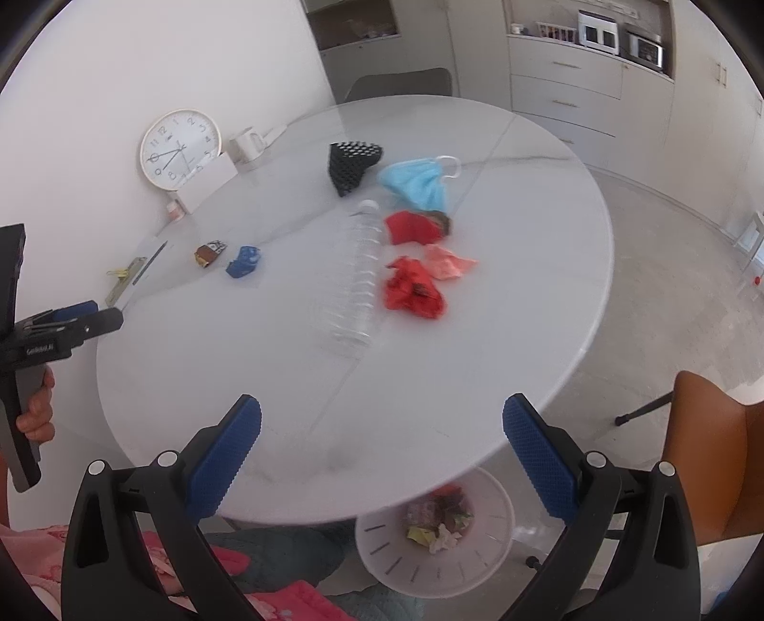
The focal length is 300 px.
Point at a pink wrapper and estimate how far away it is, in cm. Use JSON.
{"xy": [447, 262], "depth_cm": 33.3}
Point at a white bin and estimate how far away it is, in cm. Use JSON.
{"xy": [436, 534], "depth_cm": 52.0}
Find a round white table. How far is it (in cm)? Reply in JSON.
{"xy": [525, 334], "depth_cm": 28.4}
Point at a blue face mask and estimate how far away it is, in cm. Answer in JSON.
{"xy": [415, 180], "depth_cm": 38.1}
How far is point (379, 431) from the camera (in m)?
0.263
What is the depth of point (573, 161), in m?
0.447
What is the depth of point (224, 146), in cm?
72.1
